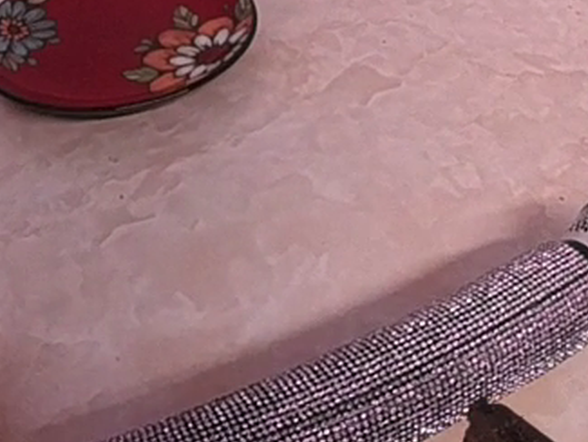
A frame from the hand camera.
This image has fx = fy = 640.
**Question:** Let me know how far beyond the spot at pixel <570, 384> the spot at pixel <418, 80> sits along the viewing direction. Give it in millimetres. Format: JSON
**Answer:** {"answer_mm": 111}

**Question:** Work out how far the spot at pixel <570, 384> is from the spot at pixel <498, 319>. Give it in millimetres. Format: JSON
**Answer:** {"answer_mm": 60}

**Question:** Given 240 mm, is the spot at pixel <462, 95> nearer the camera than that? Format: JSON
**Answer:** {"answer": false}

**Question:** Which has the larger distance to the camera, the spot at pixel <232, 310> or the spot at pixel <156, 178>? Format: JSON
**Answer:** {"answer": "spot at pixel <156, 178>"}

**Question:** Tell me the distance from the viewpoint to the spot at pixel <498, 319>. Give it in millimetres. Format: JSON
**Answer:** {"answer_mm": 194}

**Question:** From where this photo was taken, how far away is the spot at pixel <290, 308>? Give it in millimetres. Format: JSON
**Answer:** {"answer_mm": 244}

